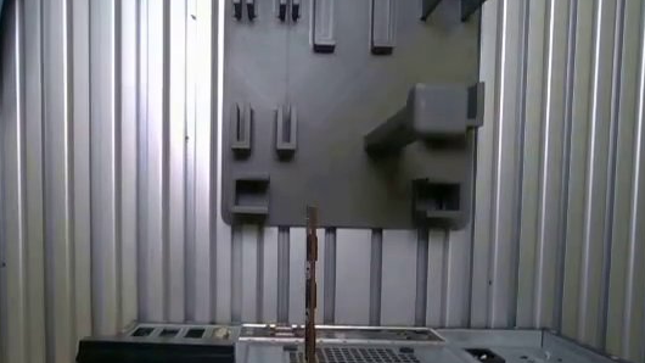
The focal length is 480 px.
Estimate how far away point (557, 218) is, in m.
0.41
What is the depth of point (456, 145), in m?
0.40
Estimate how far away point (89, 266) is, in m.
0.40
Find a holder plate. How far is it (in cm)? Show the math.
Pixel: (349, 93)
Edge pixels: (223, 89), (484, 93)
Apparent span = sqrt((484 - 223)^2 + (93 - 89)^2) = 261 px
Actual span: about 20.1 cm
Distance from the camera = focal length * actual span / apparent span = 480 * 20.1 / 261 = 37.0 cm
